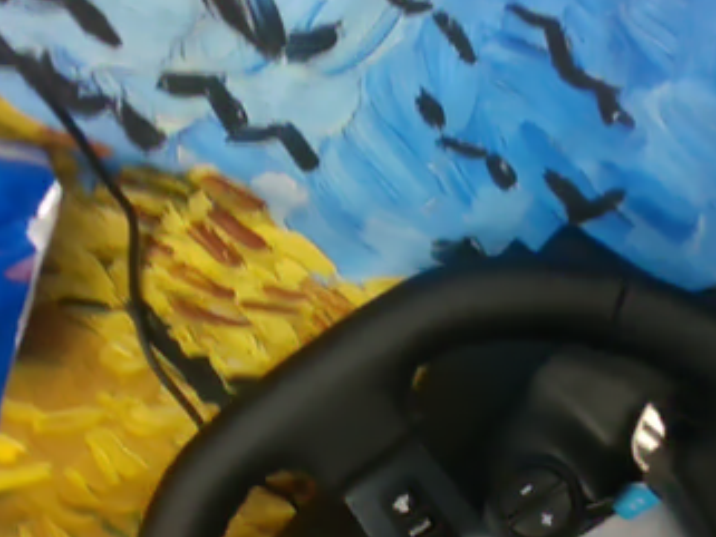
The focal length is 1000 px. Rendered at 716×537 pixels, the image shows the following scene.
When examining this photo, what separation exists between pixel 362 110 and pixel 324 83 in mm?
21

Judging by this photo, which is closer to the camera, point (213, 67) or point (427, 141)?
point (213, 67)

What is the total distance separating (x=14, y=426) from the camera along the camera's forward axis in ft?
1.370

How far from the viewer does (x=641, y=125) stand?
1.553 ft

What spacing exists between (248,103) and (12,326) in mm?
120

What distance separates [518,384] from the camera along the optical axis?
0.414 metres

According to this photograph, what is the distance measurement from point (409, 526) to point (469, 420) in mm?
68

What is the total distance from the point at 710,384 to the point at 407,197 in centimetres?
16.1

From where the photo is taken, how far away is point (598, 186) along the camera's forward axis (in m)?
0.480

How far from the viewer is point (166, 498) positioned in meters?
0.352

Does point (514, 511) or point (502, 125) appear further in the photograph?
point (502, 125)

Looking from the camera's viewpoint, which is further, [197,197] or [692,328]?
[197,197]

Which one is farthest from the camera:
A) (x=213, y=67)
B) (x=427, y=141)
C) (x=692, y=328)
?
(x=427, y=141)

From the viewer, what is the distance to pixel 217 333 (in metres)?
0.434

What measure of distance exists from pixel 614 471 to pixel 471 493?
56 mm

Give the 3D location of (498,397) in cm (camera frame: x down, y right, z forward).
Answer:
(5.3, 5.8, 41.2)

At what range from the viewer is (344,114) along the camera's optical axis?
408mm

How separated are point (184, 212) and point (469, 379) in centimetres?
13.8

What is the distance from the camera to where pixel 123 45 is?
1.177 feet

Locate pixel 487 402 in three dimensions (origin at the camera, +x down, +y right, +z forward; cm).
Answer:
(5.5, 5.3, 41.2)

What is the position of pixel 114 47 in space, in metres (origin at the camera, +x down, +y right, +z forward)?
(-0.078, -0.086, 0.357)

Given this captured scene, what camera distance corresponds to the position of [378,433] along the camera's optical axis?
34.8 centimetres

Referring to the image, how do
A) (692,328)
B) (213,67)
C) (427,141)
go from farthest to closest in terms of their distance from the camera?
(427,141)
(213,67)
(692,328)
